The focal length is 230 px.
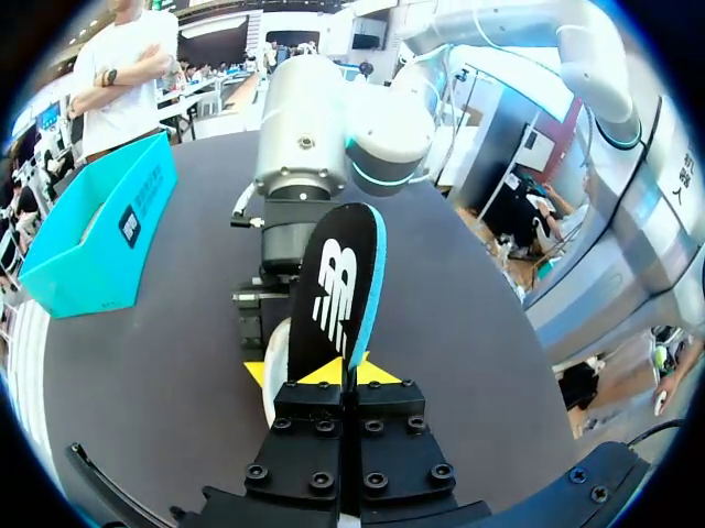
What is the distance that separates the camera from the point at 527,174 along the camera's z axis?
4.761ft

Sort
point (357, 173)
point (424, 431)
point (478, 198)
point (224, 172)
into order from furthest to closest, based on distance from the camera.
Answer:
point (478, 198)
point (224, 172)
point (357, 173)
point (424, 431)

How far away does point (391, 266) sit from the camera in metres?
0.36

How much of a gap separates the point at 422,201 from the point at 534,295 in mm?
559

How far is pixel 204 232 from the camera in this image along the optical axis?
1.135 feet

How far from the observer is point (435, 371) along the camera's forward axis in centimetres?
26.4

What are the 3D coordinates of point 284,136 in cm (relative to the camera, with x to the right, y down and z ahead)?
(-6.1, -12.3, 18.5)

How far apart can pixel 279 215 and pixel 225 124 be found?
7.356ft

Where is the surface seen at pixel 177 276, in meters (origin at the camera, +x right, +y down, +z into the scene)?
(-0.263, 0.011, 0.285)

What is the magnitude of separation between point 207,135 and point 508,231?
2.92 m

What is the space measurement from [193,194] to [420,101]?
0.49 meters

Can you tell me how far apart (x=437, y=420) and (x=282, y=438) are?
242mm

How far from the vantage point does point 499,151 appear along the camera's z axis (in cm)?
136.5

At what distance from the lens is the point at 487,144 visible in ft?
4.45

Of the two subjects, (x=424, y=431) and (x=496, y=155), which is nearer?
(x=424, y=431)

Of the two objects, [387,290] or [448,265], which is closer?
[387,290]

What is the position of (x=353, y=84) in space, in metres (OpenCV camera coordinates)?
(0.003, -0.225, 0.217)

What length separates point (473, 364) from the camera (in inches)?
10.77

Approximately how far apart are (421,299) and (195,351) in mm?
317

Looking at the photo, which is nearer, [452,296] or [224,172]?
[452,296]

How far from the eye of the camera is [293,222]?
18.5 cm

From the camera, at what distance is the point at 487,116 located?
4.070ft

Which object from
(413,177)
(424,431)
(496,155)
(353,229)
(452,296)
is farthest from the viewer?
(496,155)
